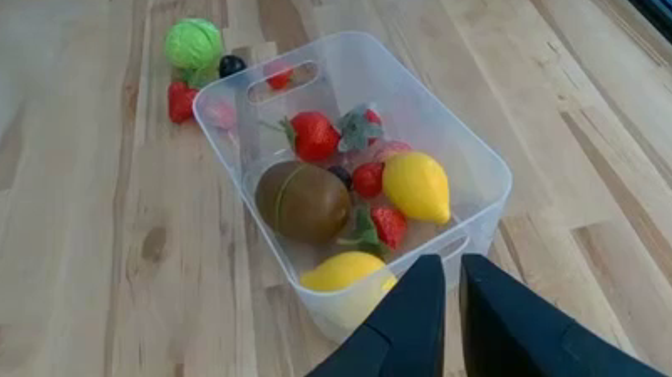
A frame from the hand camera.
If a tool must reach the brown oval toy from the side facing the yellow lemon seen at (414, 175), is that left or right, from the camera's view?
Answer:
right
In a frame centered on the yellow lemon with image x pointing right, is the x coordinate of the brown oval toy positive or negative?
Answer:
negative
